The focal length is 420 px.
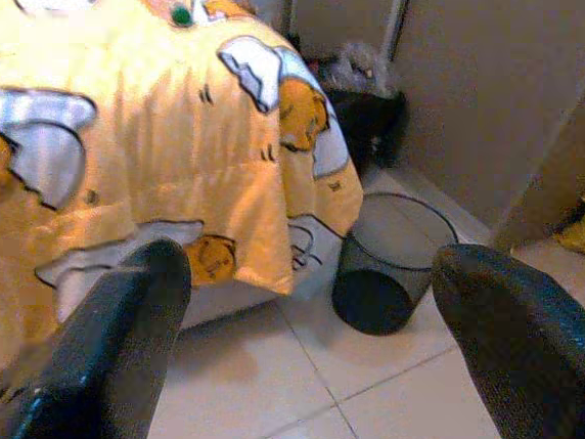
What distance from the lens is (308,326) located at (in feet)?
3.042

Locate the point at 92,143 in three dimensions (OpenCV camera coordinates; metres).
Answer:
(-0.248, -0.094, 0.507)

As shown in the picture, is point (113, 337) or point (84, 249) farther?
point (84, 249)

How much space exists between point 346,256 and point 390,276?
0.108 m

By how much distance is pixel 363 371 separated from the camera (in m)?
0.865

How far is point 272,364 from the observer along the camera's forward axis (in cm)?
85.1

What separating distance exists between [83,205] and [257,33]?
364 mm

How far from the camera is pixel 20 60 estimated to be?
49.2 cm

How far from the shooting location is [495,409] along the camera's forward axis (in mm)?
83

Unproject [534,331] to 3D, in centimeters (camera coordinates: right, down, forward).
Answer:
(3.9, 1.8, 6.9)

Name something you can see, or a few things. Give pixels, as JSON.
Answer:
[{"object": "bin", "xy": [394, 263]}]

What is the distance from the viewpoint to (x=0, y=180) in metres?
0.480

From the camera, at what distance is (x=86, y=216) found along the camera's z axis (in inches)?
21.09

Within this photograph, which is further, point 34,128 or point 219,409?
point 219,409

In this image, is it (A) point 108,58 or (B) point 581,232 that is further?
(B) point 581,232

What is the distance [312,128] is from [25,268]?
46.7 centimetres

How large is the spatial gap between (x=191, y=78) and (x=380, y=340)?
0.671m

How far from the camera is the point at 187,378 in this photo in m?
0.808
